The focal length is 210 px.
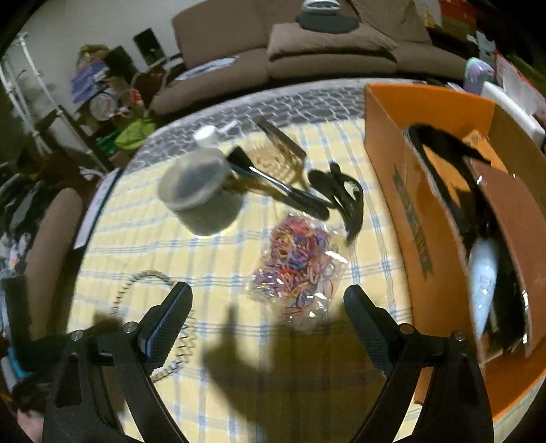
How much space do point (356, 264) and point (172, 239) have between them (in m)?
0.206

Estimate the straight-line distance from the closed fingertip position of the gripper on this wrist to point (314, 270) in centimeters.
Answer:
4.9

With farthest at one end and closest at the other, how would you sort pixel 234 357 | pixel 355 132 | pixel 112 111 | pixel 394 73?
pixel 112 111
pixel 394 73
pixel 355 132
pixel 234 357

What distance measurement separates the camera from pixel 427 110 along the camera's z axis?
173 millimetres

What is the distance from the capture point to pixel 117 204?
0.328 metres

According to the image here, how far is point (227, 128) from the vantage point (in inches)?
14.15

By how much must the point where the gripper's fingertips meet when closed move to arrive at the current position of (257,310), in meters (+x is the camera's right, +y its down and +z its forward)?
(-0.010, 0.034, 0.038)

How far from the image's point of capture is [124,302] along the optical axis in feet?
0.671

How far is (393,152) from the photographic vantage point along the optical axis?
0.480 ft

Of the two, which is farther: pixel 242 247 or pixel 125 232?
pixel 125 232

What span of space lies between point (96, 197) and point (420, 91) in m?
1.047

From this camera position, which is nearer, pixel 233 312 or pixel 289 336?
pixel 289 336

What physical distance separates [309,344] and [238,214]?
152mm

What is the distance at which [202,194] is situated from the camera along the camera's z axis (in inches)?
7.30

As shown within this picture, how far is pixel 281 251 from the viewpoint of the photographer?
0.187 m

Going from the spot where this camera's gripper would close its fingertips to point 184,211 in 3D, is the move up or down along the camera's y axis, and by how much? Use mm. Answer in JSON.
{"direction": "up", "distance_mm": 52}

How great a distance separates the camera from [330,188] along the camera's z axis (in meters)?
0.202

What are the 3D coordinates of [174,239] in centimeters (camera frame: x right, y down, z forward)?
(-11.4, 1.5, 23.7)

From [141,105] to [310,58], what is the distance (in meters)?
0.902

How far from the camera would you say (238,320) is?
0.544 ft

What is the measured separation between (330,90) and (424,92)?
253 millimetres

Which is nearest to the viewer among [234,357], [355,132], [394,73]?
[234,357]

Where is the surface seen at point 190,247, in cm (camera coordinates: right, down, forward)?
(-8.7, 2.3, 22.3)

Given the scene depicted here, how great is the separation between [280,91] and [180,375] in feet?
1.728

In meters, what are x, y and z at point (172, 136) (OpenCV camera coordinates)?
(-0.220, -0.207, 0.416)

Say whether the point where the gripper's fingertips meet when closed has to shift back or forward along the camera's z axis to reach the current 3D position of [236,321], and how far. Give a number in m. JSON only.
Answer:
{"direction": "forward", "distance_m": 0.037}
